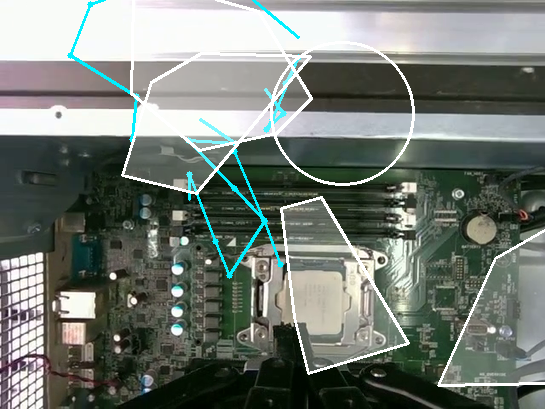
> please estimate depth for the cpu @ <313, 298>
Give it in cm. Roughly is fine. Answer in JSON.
{"value_cm": 23}
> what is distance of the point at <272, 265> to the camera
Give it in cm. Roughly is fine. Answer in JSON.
{"value_cm": 23}
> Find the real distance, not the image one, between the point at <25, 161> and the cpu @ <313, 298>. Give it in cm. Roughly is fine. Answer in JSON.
{"value_cm": 18}
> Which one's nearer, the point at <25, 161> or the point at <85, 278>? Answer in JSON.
{"value": "point at <25, 161>"}
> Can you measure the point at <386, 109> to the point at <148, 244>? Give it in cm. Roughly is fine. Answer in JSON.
{"value_cm": 20}
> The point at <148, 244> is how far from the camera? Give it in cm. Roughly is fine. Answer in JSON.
{"value_cm": 23}
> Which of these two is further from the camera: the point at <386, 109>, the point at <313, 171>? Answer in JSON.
{"value": "point at <313, 171>"}
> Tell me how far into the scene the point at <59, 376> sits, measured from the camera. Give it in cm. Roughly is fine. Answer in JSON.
{"value_cm": 21}
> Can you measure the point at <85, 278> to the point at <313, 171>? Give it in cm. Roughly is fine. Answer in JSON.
{"value_cm": 17}
